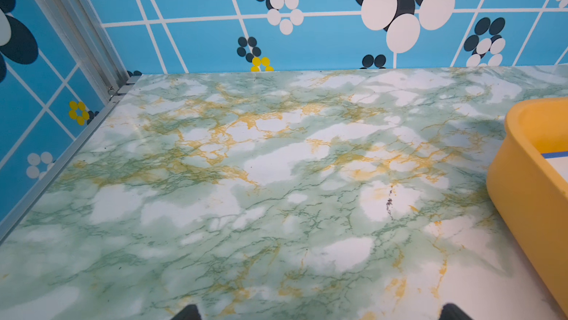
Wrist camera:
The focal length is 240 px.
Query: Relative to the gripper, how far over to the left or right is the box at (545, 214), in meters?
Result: right: 0.157 meters
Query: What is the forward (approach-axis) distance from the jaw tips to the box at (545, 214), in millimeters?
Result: about 75 millimeters
